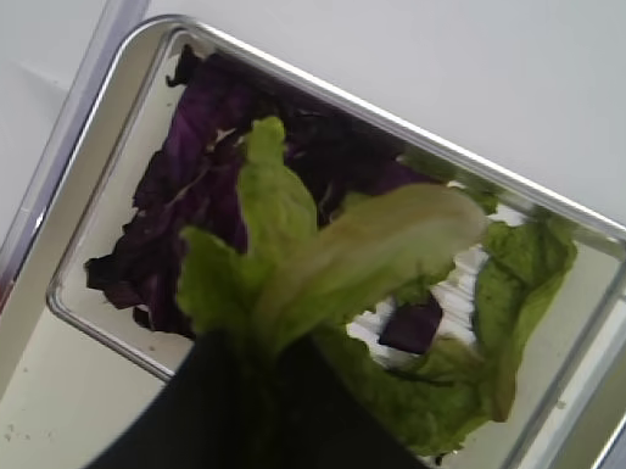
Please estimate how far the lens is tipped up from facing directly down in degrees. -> 9
